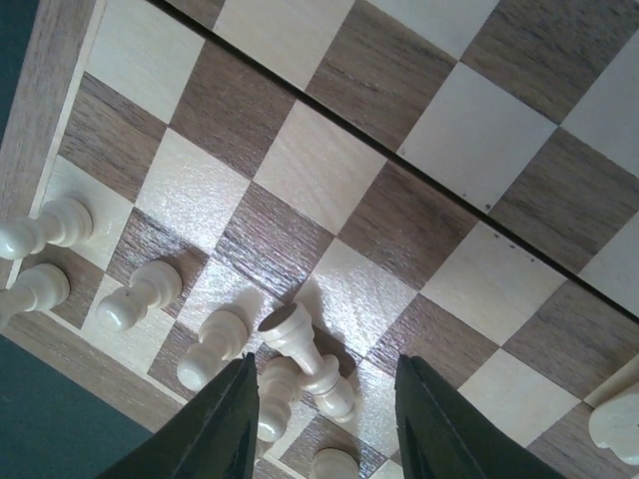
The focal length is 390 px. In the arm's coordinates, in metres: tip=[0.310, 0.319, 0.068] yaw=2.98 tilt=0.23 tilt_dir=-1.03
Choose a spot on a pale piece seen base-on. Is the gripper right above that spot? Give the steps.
Pale piece seen base-on: pixel (154, 288)
Spot straight below the gripper: (341, 316)
Gap right in the picture ≈ -0.058 m
Gap up in the picture ≈ 0.010 m
Picture right, in the arm's axes = (cos(yaw), sin(yaw)) = (cos(2.98), sin(2.98)) = (-0.987, 0.161)
Picture up, in the arm's axes = (-sin(yaw), cos(yaw)) = (-0.161, -0.987)
Move = gap right * picture right + gap up * picture up = -0.058 * (-0.987, 0.161) + 0.010 * (-0.161, -0.987) = (0.056, -0.019) m
New position = tip + move = (0.310, 0.319) + (0.056, -0.019) = (0.366, 0.300) m
Length of the move = sqrt(0.056^2 + (-0.019)^2) = 0.059 m
Lined up (within 0.02 m)? 0.059 >= 0.02, so no
